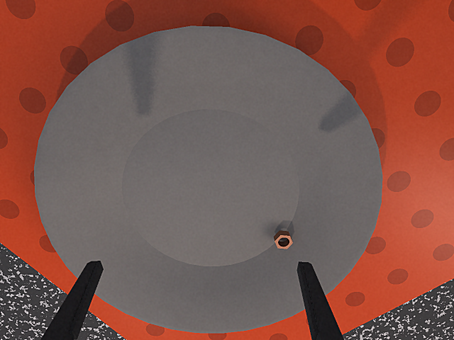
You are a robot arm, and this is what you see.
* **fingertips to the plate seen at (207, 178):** 6 centimetres.
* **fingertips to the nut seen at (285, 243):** 8 centimetres.
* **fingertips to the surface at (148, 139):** 8 centimetres.
